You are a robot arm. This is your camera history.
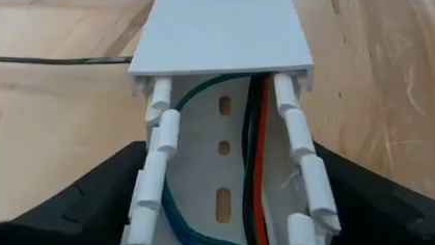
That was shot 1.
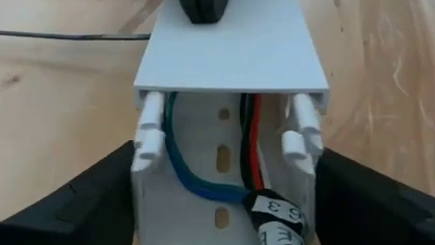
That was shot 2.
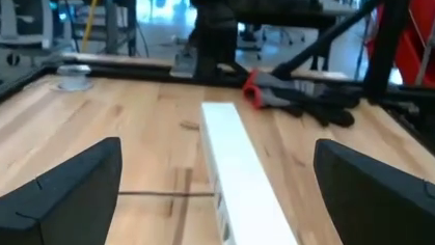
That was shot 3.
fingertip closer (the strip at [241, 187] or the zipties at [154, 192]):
the strip
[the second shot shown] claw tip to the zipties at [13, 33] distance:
168 mm
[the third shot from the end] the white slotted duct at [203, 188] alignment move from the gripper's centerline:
left: 7 mm / down: 13 mm
